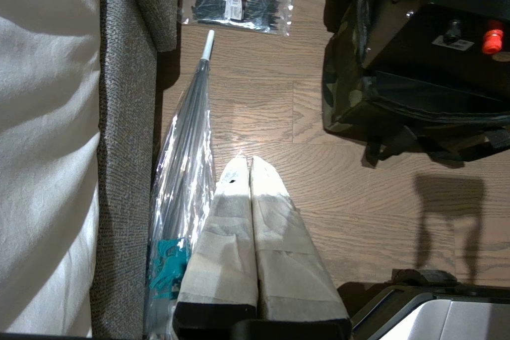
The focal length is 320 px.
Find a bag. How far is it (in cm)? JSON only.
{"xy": [405, 112], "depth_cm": 47.5}
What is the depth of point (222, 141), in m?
0.642
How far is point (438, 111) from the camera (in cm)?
46.9
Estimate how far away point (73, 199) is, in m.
0.257
